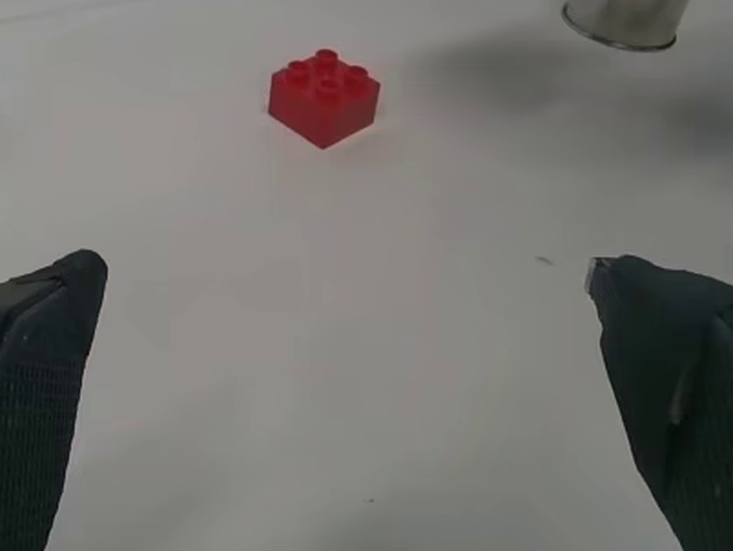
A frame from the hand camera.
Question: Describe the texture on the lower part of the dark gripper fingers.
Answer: They have a fine, grid-like ribbed texture.

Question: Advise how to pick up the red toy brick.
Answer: Grip it by two opposite sides.

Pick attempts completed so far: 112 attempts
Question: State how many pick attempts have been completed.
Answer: 112 attempts

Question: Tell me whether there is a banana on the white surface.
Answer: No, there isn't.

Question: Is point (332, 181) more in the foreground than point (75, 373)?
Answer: no

